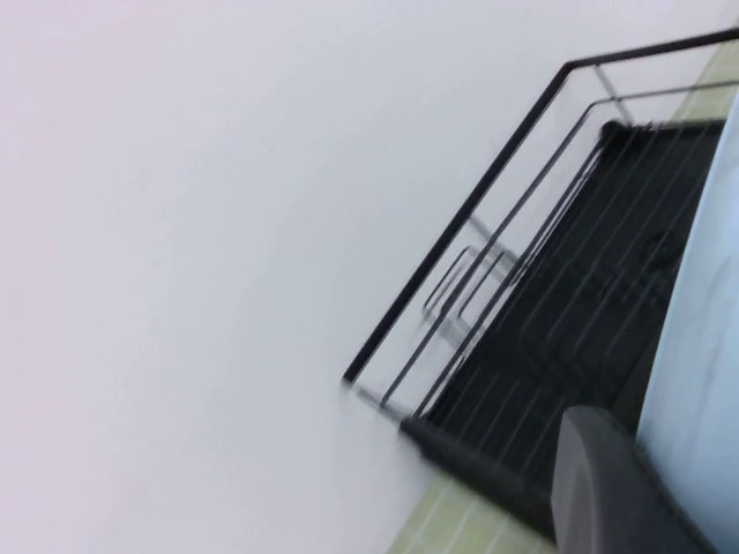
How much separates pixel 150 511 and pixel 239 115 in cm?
34.3

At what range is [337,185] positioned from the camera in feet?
2.06

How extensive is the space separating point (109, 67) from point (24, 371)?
0.24 metres

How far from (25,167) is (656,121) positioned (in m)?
0.64

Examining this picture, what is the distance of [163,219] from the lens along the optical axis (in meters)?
0.56

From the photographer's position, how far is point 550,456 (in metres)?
0.63

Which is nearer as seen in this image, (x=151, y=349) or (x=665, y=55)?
(x=151, y=349)

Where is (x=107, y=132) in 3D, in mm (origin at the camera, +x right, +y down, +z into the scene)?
(-196, -117, 533)

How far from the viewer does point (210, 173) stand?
22.58 inches

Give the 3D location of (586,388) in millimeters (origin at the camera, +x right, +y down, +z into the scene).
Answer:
(203, 95, 648)

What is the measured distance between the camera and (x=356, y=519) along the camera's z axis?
0.70 metres

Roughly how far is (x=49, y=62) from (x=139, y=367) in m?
0.24

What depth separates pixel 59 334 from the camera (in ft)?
1.78

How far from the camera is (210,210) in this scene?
579 millimetres

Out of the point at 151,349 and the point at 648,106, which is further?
the point at 648,106

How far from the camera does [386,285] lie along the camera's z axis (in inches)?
26.36

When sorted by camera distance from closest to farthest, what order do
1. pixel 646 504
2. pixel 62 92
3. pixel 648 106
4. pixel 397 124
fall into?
pixel 646 504, pixel 62 92, pixel 397 124, pixel 648 106

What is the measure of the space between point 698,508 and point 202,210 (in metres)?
0.52

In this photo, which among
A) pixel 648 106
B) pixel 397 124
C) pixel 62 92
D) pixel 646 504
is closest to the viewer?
pixel 646 504

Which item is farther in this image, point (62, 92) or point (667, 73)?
point (667, 73)

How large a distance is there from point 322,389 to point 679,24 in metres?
0.55

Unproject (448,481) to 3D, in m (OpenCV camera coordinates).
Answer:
(0.087, 0.208, 0.741)

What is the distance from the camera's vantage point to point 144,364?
57.7 cm
